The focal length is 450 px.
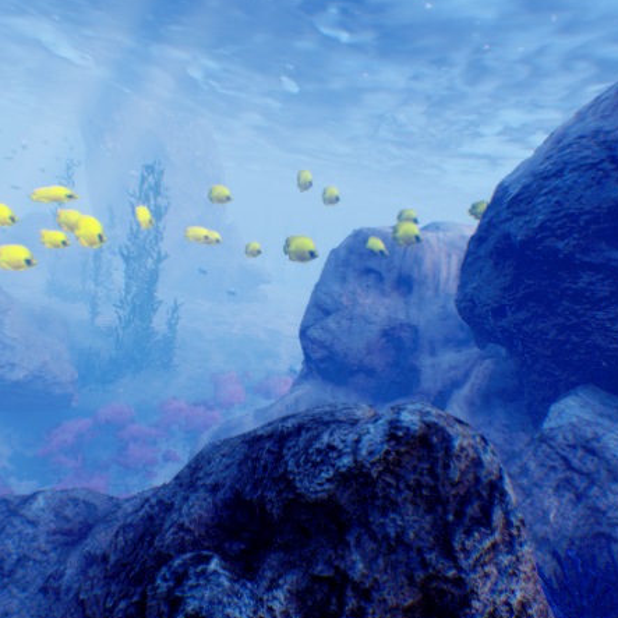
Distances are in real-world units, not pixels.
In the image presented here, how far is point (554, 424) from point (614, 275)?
5.85ft

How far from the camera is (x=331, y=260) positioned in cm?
1063

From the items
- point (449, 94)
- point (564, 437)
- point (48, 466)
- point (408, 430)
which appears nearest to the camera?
point (408, 430)

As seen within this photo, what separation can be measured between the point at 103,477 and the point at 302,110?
72.9 ft

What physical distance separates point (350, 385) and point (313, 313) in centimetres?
186

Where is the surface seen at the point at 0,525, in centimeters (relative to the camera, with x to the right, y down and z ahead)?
(-374, 262, 489)

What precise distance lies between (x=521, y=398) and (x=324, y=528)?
6.26 m

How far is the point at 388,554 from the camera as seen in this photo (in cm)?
197

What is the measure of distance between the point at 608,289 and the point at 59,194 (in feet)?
28.4

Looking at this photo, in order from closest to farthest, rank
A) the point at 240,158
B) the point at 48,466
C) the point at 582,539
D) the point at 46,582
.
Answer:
the point at 46,582 < the point at 582,539 < the point at 48,466 < the point at 240,158

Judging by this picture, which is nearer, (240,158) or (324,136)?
(324,136)

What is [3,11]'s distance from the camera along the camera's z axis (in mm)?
18212

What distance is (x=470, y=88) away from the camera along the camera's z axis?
19061mm

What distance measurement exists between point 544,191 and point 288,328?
23.1 meters

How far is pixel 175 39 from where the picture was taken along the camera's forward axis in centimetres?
1851

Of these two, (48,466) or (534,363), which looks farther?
(48,466)

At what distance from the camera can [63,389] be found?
1459 centimetres

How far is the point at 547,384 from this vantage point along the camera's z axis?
657cm

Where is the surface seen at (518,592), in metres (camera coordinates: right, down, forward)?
(0.89, 1.23, 2.01)

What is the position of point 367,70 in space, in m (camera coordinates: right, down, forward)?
(2.19, -9.56, 18.76)

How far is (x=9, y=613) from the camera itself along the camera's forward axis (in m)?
3.52

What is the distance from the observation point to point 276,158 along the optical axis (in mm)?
45234

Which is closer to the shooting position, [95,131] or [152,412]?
[152,412]
